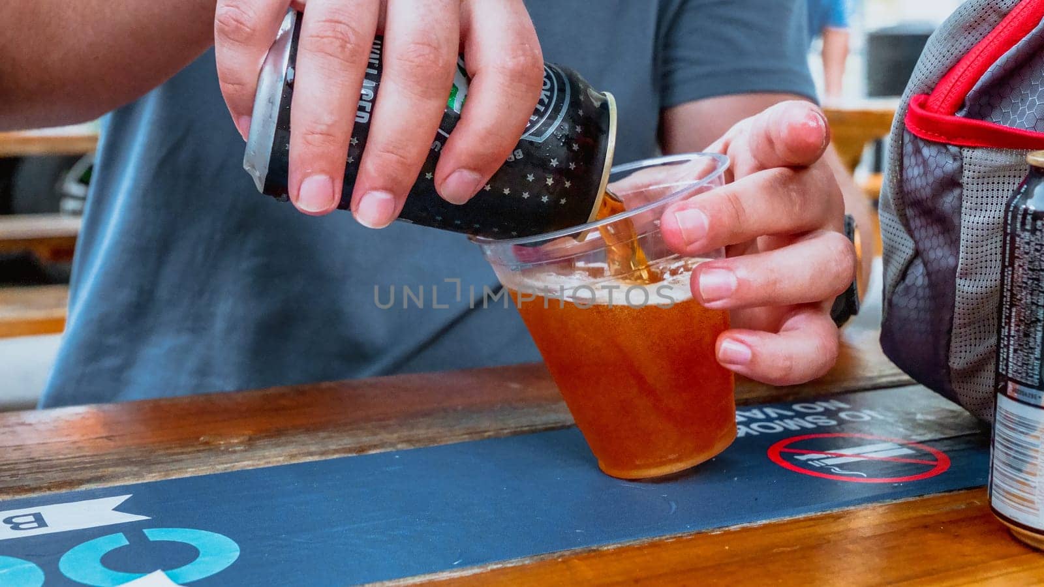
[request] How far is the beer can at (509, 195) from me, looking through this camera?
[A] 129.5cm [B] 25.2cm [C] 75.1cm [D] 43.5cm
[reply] [D]
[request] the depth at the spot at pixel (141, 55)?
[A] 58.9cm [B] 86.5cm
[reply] [A]
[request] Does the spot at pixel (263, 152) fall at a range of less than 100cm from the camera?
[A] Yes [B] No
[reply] [A]
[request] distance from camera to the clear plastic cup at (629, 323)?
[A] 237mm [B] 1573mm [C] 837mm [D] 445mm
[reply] [D]
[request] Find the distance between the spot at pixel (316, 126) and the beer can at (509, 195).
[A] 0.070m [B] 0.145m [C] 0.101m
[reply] [A]
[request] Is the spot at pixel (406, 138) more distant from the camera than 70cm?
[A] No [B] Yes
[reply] [A]
